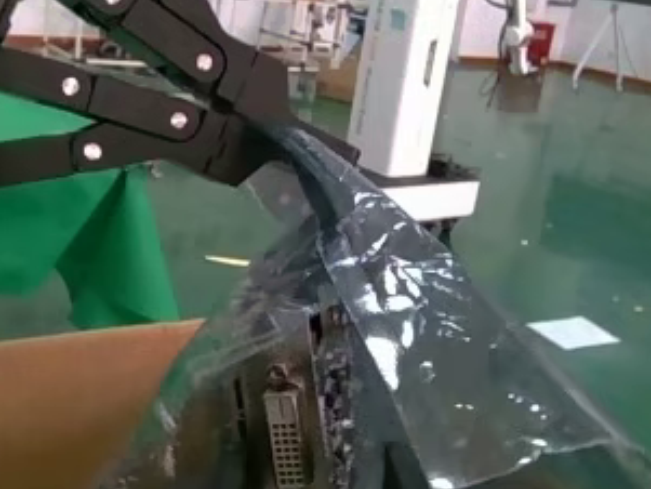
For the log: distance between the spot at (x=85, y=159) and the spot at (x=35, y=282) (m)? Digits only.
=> 1.24
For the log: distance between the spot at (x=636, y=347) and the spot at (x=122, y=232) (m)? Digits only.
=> 1.92
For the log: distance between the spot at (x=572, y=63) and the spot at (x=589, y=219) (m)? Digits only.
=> 4.10
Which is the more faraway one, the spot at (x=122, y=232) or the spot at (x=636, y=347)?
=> spot at (x=636, y=347)
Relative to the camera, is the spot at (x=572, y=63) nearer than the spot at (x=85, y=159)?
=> Nope
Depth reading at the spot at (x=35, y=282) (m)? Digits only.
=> 1.37
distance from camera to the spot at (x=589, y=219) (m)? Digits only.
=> 3.96
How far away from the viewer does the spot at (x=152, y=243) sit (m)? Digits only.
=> 1.45
